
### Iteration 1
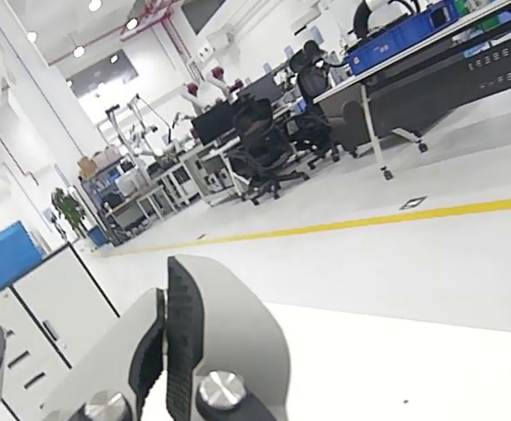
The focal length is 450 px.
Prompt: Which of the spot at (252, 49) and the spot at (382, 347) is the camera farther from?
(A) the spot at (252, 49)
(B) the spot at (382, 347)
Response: (A)

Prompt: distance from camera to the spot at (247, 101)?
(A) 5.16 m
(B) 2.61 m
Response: (A)

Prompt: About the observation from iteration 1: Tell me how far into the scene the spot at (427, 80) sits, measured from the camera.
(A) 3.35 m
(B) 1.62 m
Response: (A)

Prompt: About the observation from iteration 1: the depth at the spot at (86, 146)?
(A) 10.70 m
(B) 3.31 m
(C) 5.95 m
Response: (C)


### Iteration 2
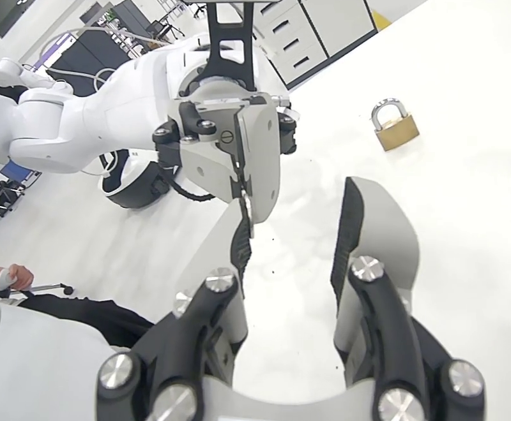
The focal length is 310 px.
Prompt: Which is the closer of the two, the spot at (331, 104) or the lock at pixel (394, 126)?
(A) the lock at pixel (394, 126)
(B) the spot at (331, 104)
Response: (A)

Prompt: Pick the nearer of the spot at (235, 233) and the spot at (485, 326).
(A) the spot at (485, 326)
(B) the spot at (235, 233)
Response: (B)

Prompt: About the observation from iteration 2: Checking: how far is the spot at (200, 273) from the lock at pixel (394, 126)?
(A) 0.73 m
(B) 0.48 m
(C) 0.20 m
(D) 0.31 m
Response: (D)

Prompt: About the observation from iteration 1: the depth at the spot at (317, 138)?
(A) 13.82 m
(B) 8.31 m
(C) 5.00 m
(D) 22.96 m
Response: (C)


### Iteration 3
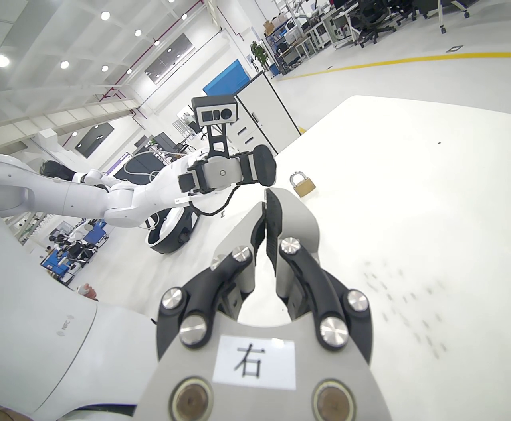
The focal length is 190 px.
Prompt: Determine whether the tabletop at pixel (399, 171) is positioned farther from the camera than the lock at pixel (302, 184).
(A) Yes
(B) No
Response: (B)

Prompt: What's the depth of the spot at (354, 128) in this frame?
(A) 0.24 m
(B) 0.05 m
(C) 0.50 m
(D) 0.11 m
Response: (C)

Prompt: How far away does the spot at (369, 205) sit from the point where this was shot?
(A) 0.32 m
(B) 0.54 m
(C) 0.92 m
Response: (A)


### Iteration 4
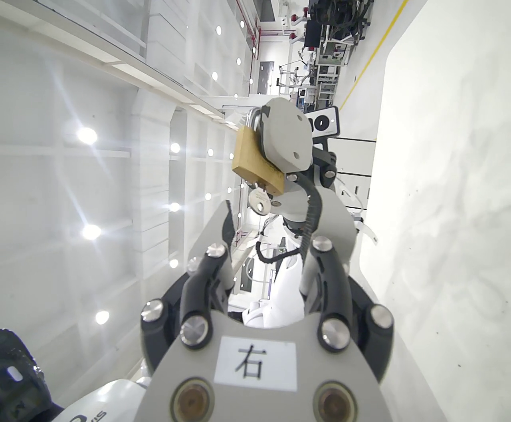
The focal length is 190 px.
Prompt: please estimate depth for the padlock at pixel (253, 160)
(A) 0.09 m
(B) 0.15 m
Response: (B)

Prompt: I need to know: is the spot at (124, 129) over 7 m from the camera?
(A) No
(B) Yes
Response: (A)

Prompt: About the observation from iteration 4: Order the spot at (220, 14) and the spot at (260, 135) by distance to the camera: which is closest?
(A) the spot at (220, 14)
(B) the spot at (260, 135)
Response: (B)

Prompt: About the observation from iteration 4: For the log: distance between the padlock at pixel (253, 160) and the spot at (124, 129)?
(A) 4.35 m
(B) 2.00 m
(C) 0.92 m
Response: (A)

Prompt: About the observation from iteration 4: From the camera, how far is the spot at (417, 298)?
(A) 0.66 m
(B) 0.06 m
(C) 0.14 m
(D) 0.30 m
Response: (D)

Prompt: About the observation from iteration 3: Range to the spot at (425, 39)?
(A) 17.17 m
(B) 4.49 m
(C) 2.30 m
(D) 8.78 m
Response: (C)

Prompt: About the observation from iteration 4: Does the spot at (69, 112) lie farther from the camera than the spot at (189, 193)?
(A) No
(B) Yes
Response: (A)

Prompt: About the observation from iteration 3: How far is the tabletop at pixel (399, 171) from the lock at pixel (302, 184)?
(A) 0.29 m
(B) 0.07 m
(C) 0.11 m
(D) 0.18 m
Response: (D)

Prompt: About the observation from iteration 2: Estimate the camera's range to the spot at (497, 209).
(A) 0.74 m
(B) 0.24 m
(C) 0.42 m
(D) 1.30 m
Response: (B)

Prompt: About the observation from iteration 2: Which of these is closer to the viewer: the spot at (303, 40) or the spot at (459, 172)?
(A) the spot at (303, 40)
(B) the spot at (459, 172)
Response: (B)

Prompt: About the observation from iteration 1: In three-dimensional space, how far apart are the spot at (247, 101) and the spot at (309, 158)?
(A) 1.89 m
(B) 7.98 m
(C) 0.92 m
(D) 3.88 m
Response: (C)

